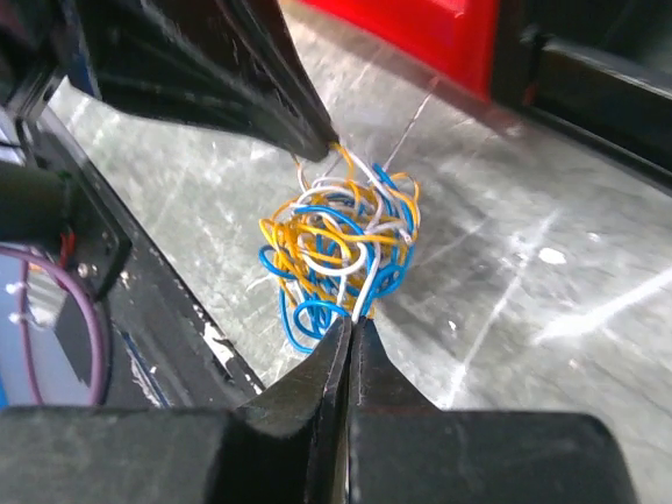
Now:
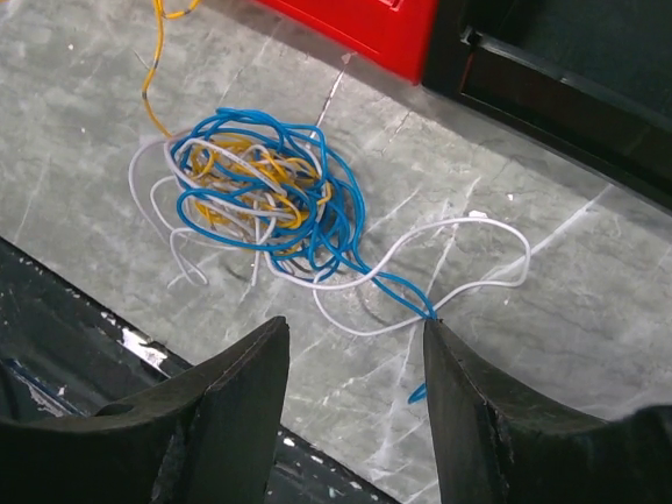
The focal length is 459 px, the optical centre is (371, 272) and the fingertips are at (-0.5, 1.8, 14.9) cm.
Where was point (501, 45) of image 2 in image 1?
[571, 47]
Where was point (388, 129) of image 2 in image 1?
[466, 153]
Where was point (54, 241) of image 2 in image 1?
[175, 237]
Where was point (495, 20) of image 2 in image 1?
[598, 23]
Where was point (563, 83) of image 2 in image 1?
[633, 84]
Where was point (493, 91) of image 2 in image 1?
[563, 102]
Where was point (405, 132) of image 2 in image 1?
[483, 156]
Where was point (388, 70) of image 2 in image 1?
[456, 83]
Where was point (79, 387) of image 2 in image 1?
[166, 369]
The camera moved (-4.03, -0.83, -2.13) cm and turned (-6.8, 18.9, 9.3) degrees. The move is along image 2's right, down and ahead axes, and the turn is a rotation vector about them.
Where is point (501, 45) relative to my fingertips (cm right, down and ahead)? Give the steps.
In image 1: (571, 47)
Lens distortion: small
Without the rotation = (571, 47) rotated by (6.8, -18.9, -9.3) degrees = (374, -23)
Disparity in x = 374 - 501 = -127 px
Pixels from centre = 374 - 371 = 3 px
Depth = (focal length × move right - pixels from centre × move ahead) / disparity = (459 × (-4.03) - 3 × (-2.13)) / (-127) = (-1849.77 - (-6.39)) / (-127) = -1843.38 / (-127) = 14.5 cm
Right of the camera = (x - centre x) × depth / focal length = (501 - 371) × 14.5 / 459 = 4.1 cm
Down from the camera = (y - centre y) × depth / focal length = (45 - 272) × 14.5 / 459 = -7.2 cm
From the fingertips = (right, down, depth) - fingertips = (4.1, -7.2, 14.5) - (-0.5, 1.8, 14.9) = (4.6, -9.0, -0.4) cm
If I closed now, would that point be between the fingertips? no
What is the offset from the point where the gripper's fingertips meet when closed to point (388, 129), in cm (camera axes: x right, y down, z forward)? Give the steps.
In image 1: (466, 153)
Lens distortion: small
Without the rotation = (466, 153) rotated by (6.8, -18.9, -9.3) degrees = (288, 92)
Disparity in x = 288 - 388 = -100 px
Pixels from centre = 288 - 371 = -83 px
Depth = (focal length × move right - pixels from centre × move ahead) / disparity = (459 × (-4.03) - (-83) × (-2.13)) / (-100) = (-1849.77 - 176.79) / (-100) = -2026.56 / (-100) = 20.3 cm
Right of the camera = (x - centre x) × depth / focal length = (388 - 371) × 20.3 / 459 = 0.8 cm
Down from the camera = (y - centre y) × depth / focal length = (129 - 272) × 20.3 / 459 = -6.3 cm
From the fingertips = (right, down, depth) - fingertips = (0.8, -6.3, 20.3) - (-0.5, 1.8, 14.9) = (1.3, -8.1, 5.4) cm
If I closed now, would that point be between the fingertips? no
